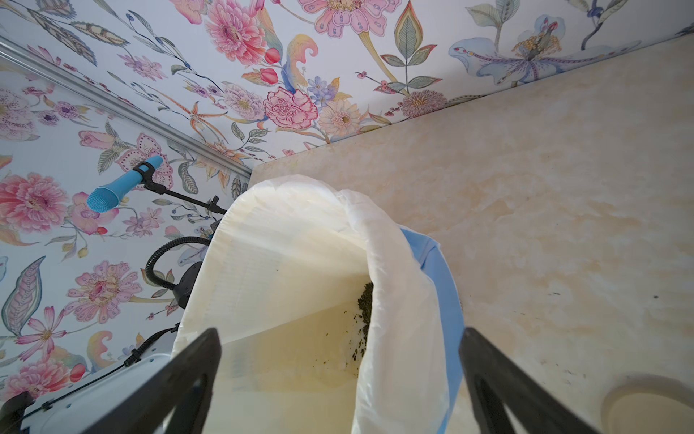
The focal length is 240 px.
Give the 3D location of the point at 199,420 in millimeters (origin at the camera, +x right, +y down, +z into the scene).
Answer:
(-48, 68, 83)

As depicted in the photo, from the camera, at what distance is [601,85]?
1.159 ft

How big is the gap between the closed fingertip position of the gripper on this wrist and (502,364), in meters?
0.054

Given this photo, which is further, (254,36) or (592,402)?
(254,36)

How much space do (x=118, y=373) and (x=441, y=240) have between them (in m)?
0.549

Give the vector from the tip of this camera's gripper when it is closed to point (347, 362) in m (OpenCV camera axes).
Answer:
(0.015, 0.210, 0.346)

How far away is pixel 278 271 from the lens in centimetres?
35.2

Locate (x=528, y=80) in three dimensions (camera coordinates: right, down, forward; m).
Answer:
(0.326, -0.204, 0.415)

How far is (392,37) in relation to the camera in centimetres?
38.9

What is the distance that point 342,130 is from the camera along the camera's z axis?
0.632 m

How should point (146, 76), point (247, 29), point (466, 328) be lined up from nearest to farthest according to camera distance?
point (466, 328) → point (247, 29) → point (146, 76)

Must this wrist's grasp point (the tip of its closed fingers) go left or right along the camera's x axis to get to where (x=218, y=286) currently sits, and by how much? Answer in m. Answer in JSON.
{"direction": "left", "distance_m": 0.154}

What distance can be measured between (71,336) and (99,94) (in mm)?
605

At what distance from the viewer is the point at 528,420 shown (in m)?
0.064

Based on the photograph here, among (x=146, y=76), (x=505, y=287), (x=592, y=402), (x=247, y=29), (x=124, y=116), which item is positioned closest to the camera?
(x=592, y=402)

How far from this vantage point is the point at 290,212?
0.308 meters

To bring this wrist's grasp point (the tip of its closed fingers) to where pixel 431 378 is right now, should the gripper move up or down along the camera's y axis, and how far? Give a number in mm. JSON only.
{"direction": "down", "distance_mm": 54}

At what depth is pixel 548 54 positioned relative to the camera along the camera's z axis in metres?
0.369

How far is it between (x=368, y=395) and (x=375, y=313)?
4.1 cm

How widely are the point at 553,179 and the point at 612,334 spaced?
19.0 centimetres

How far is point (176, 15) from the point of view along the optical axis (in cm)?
42.8

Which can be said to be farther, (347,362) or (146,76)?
(146,76)

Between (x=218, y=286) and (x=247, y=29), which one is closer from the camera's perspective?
(x=218, y=286)

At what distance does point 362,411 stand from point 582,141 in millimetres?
442

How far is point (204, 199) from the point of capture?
0.886 metres

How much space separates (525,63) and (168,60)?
694 millimetres

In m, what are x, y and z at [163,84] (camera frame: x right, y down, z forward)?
(-0.439, -0.288, 0.608)
